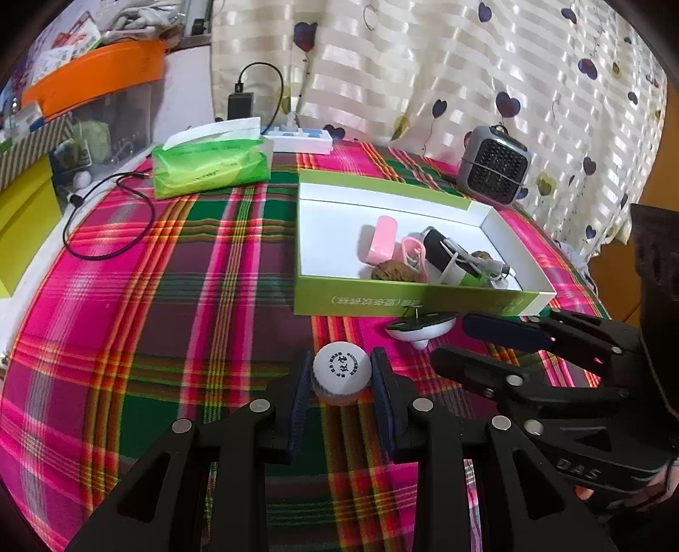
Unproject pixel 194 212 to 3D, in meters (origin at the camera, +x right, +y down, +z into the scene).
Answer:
(-0.139, -0.073, 0.216)

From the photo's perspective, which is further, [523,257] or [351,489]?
[523,257]

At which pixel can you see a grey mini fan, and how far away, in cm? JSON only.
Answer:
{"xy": [495, 168], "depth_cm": 34.2}

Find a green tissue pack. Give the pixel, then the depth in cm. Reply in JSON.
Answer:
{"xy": [208, 170], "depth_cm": 23.1}

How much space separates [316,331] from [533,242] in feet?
1.307

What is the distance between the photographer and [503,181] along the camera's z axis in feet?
1.142

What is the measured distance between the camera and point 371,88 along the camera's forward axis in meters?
0.378

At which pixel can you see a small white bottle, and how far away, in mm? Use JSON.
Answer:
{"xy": [340, 370], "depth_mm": 110}

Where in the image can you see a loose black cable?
(136, 241)

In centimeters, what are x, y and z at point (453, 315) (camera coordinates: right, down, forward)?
(6.9, 1.7, 14.8)

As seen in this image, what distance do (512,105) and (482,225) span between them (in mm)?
406

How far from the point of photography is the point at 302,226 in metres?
0.225

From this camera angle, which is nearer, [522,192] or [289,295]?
[289,295]

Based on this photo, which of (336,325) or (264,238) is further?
(264,238)

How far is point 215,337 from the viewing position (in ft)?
0.462

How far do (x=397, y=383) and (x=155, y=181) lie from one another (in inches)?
11.15

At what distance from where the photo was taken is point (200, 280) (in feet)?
0.548

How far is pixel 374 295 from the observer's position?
15.4 centimetres

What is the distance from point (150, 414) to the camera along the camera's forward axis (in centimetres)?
9.9

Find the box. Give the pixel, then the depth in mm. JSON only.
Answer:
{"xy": [425, 299], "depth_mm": 164}

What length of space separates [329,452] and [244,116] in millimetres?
432

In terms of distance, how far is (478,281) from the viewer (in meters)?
0.183
